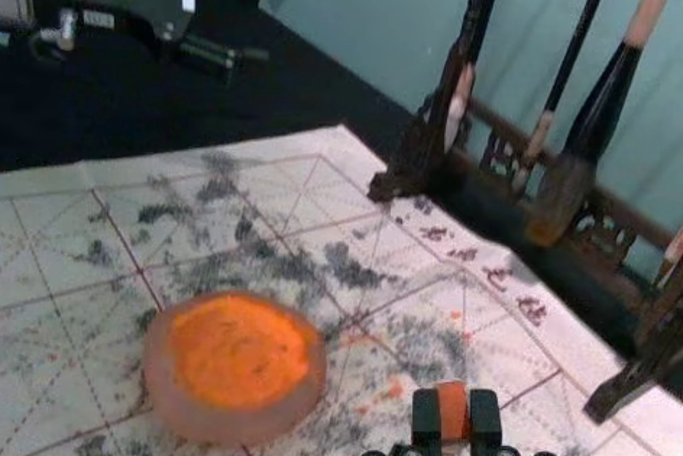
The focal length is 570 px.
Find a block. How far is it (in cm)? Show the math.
Location: (453, 413)
Edges: (451, 381), (457, 441)
Size in pixels = √((457 − 451)² + (441 − 381)²) = 60 px
Physical size ≈ 1.6 cm
Depth = focal length × physical size ÷ size in pixels = 570 × 1.6 ÷ 60 = 15.2 cm
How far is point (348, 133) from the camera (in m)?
0.58
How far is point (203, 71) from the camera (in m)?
0.40
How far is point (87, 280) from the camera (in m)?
0.34
